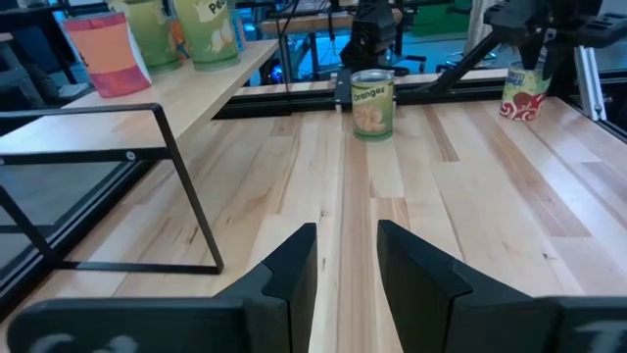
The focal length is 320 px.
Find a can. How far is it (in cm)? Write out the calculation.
Location: (370, 81)
Endpoints: (372, 70), (372, 140)
Size in pixels = 140 − 70 = 70 px
Actual size ≈ 11.0 cm
Distance from the camera = focal length × actual size / size in pixels = 320 × 11.0 / 70 = 50.3 cm
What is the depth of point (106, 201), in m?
0.439
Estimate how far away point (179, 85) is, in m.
0.383
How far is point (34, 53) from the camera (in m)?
3.117
